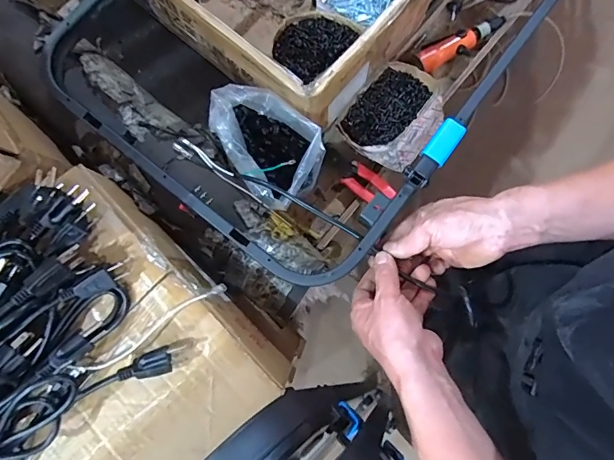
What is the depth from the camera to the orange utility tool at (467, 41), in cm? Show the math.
Edges: (420, 66), (503, 16)
Physical size across the view ≈ 18.3 cm
Size in pixels = sqrt((503 - 420)^2 + (66 - 16)^2) = 97 px
Focal length ≈ 430 px
Depth = focal length * physical size / size in pixels = 430 * 18.3 / 97 = 81.1 cm
